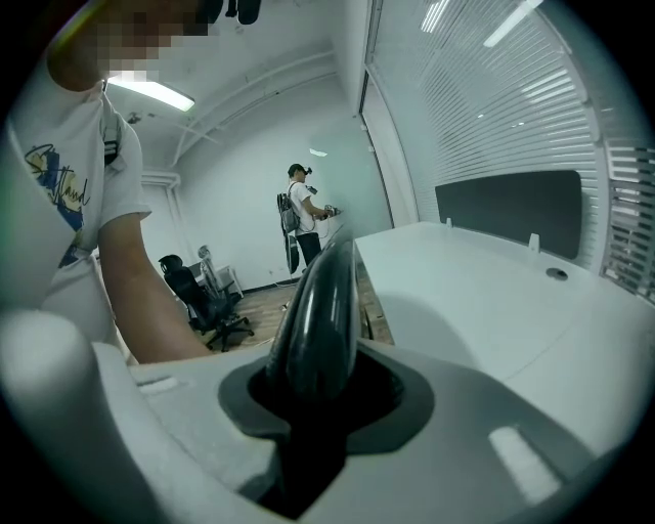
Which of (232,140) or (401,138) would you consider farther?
(232,140)

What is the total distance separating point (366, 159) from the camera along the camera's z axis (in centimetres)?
204.8

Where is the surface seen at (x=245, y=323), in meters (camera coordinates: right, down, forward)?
(-1.155, 0.866, 1.905)

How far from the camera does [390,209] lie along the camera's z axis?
2063mm

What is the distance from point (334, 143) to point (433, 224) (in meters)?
2.031

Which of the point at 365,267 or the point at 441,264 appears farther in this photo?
the point at 365,267

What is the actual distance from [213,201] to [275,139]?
5.417 ft

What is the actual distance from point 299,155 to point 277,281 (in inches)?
89.09

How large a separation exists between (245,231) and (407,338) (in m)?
2.984

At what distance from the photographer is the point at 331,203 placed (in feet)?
7.581

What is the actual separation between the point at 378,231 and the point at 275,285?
2.086 meters

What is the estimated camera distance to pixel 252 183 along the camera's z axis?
2.347 meters

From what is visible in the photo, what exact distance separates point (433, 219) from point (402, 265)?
0.729 meters

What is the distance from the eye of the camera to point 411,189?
114.2 cm

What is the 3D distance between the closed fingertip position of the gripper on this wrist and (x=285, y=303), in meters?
2.261

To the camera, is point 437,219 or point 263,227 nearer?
point 437,219

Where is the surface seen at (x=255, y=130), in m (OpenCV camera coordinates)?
(-1.270, -2.284, 2.051)

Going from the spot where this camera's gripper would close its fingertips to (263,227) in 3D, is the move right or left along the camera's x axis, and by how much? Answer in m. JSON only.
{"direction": "left", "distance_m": 1.135}

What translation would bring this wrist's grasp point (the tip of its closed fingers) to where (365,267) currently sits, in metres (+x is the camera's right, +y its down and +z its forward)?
(0.164, -0.028, 0.526)

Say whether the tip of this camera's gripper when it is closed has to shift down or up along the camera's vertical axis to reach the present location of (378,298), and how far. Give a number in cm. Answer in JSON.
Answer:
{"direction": "down", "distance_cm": 4.7}

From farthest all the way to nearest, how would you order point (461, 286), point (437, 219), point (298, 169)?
point (298, 169)
point (437, 219)
point (461, 286)

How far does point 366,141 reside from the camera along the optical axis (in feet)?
6.288

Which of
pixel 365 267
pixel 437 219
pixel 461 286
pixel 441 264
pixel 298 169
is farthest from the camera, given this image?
pixel 298 169

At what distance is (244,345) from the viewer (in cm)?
146.1

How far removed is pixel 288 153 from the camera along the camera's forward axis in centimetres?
215.5

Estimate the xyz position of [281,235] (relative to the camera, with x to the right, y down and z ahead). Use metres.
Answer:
(-0.801, -0.444, 2.581)

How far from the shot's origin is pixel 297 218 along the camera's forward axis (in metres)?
1.527
